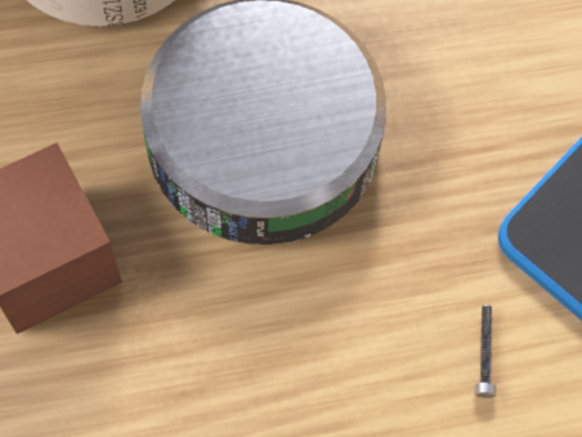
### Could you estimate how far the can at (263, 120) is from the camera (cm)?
about 42.6 cm

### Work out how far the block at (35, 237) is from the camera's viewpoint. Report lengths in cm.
about 40.2 cm

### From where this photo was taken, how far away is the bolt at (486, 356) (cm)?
about 42.7 cm

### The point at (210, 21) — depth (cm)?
about 44.0 cm

